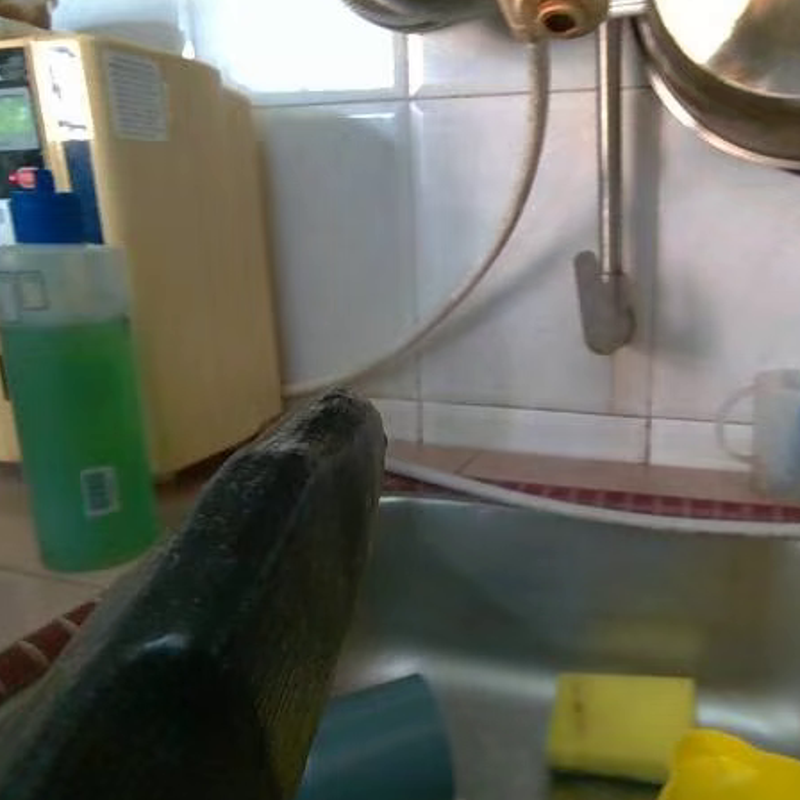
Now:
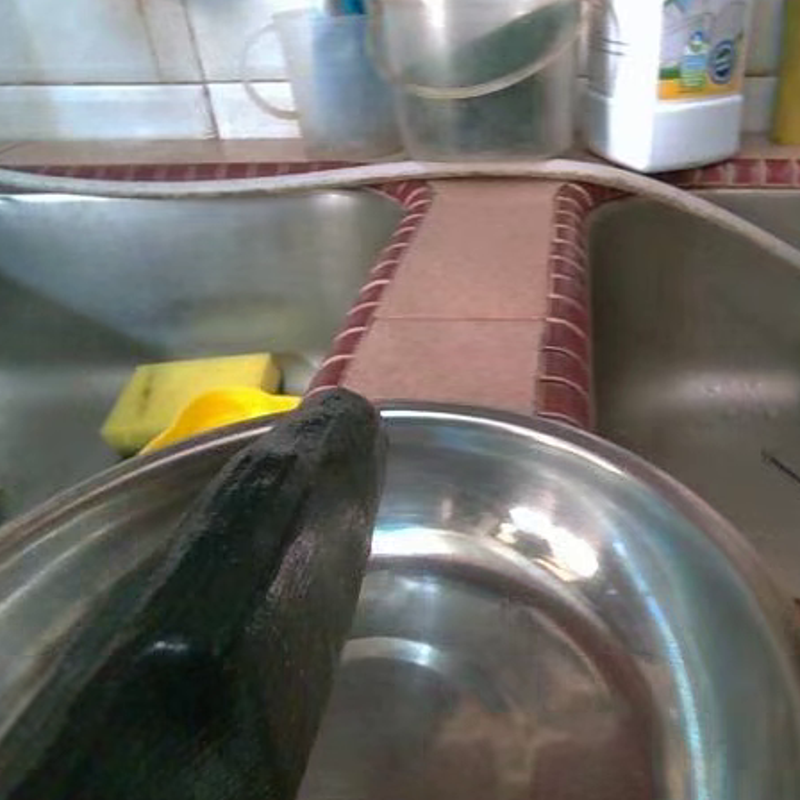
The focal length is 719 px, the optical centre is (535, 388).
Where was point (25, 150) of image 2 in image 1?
[487, 461]
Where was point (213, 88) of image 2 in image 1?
[655, 422]
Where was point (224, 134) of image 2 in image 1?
[654, 461]
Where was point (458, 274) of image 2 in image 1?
out of view
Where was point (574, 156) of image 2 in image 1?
out of view
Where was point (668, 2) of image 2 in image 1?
out of view
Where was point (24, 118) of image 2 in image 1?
[482, 431]
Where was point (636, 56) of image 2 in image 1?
out of view
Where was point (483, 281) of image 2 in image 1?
out of view
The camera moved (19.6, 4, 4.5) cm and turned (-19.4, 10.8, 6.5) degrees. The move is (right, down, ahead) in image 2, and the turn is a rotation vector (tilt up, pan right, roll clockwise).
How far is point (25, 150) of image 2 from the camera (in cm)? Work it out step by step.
In image 1: (487, 461)
Lens distortion: small
Corrected for the turn = (487, 461) rotated by (19.4, -10.8, -6.5) degrees = (338, 226)
Shift in x = 338 − 25 = 313 px
Pixels from centre = 338 − 535 = -197 px
Depth = (focal length × move right − pixels from centre × move ahead) / shift = (719 × 19.6 − (-197) × 4.5) / 313 = (14092.4 − (-886.5)) / 313 = 14978.9 / 313 = 47.9 cm
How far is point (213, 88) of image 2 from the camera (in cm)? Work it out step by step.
In image 1: (655, 422)
Lens distortion: small
Corrected for the turn = (655, 422) rotated by (19.4, -10.8, -6.5) degrees = (509, 167)
Shift in x = 509 − 213 = 296 px
Pixels from centre = 509 − 535 = -26 px
Depth = (focal length × move right − pixels from centre × move ahead) / shift = (719 × 19.6 − (-26) × 4.5) / 296 = (14092.4 − (-117)) / 296 = 14209.4 / 296 = 48.0 cm
